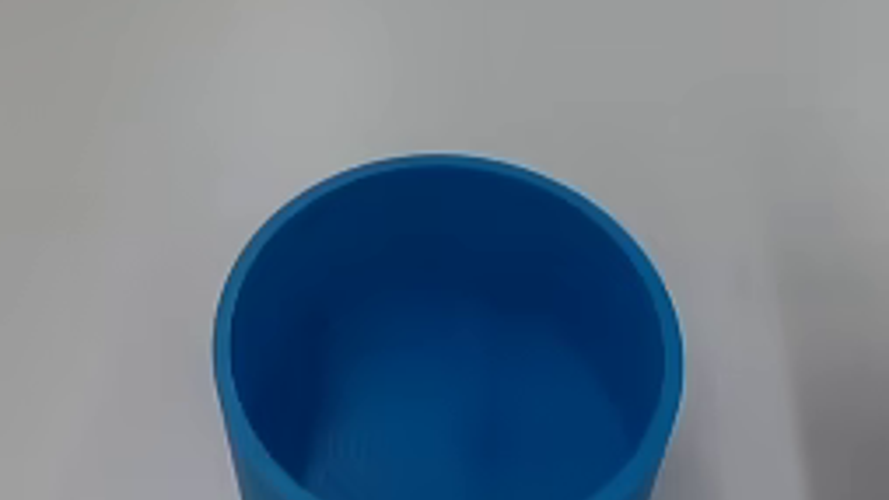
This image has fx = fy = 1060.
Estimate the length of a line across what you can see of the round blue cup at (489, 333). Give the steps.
Real size ≈ 15.9 cm
Edges: (215, 333), (677, 333)
Size in pixels = 677 − 215 = 462 px
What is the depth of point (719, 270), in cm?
51.7
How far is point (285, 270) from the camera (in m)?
0.42
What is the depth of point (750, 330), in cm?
49.3
